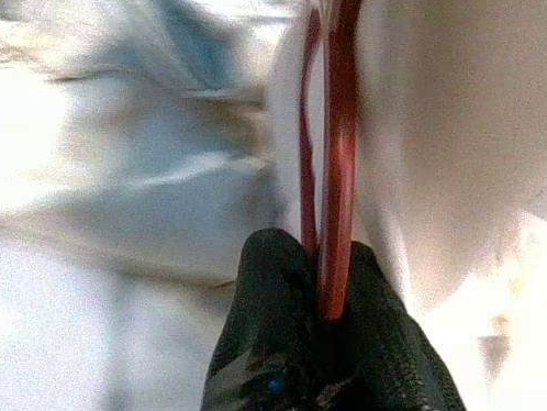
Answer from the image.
How far is the point at <60, 82> from me, looking through this camera in millimeters? No need to be exact. Number only.
=> 181
How far is the point at <142, 276> from me, looking through this camera in millimeters? No need to be exact. Number only.
=> 189
Need depth of the point at <247, 290> from the camera. (in millimeters) No need to be exact. Number only.
=> 70
I'm wondering how far the point at <60, 82> is from the point at <85, 373>. (in millimeters) No need to be exact. Number only.
=> 114
which one is more distant the point at <271, 293> or the point at <85, 373>
=> point at <85, 373>
What's the depth to the point at <325, 373> in millimeters? No need to be exact. Number only.
=> 62
Is the point at <258, 241> less than 200 mm away from where the picture was taken?
=> Yes
